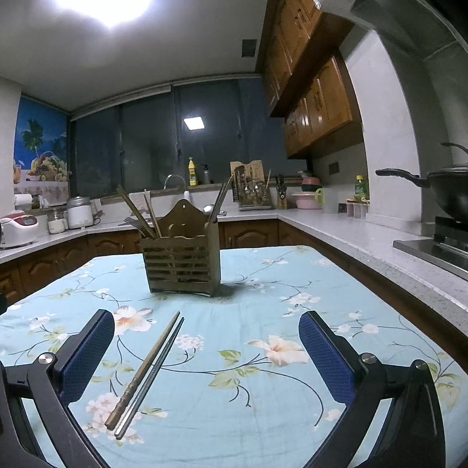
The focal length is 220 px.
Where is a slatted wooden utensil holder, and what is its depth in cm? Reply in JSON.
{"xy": [183, 260], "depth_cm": 41.5}
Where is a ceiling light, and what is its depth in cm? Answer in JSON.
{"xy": [195, 122], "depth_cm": 199.1}
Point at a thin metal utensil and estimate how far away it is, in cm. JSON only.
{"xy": [125, 421], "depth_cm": 14.4}
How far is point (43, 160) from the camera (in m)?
1.73
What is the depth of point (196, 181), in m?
1.94
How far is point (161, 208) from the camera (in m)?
2.02
